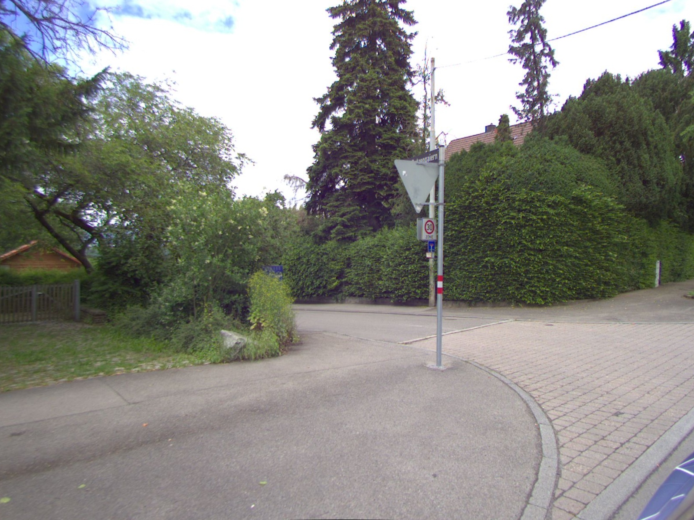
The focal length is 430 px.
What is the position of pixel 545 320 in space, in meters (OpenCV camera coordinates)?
(5.55, 1.61, 12.12)

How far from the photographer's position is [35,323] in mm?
12644

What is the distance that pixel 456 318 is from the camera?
13.4 meters

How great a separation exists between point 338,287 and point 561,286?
10670 mm

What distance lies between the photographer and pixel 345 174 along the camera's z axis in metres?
21.5

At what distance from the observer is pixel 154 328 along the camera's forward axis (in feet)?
29.0

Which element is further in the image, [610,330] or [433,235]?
[433,235]

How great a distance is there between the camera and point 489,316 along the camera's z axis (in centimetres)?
1322

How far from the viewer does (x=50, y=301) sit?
13.1 meters

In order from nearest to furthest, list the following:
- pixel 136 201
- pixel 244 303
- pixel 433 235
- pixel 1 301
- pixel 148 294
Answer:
pixel 244 303 < pixel 148 294 < pixel 136 201 < pixel 1 301 < pixel 433 235

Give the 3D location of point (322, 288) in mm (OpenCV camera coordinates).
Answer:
(-1243, 1425, 22004)

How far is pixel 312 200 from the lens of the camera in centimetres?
2394

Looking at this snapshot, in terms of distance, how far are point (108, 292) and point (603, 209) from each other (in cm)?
1669

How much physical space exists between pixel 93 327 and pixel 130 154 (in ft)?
17.4

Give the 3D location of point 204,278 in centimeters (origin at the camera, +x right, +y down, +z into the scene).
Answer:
(-247, 31, 749)

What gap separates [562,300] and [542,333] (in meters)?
5.94

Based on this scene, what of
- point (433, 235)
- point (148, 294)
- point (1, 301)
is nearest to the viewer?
point (148, 294)

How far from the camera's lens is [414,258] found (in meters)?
17.4

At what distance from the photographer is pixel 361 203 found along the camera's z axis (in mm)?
22610

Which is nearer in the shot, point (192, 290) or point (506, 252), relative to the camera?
point (192, 290)

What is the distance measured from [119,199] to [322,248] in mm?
11216

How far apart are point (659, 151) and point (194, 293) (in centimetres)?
1714

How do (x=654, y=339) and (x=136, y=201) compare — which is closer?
(x=654, y=339)
